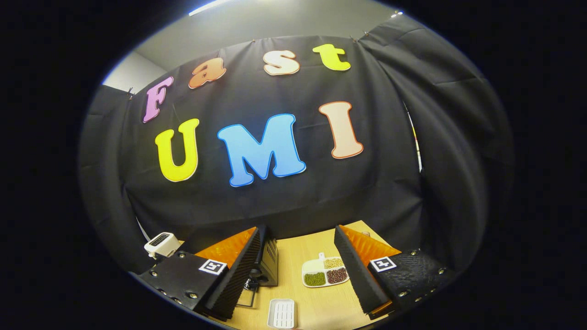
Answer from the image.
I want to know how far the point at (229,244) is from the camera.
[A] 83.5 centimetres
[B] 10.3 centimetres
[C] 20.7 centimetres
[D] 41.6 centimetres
[B]
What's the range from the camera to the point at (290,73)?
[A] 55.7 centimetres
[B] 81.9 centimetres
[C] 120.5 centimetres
[A]
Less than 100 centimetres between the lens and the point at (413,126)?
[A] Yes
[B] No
[A]
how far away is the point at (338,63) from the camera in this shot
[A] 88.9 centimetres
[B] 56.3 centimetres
[B]
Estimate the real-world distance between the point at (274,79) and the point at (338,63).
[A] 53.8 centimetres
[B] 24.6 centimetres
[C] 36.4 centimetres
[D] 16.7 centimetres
[C]
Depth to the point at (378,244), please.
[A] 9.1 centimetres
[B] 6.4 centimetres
[A]
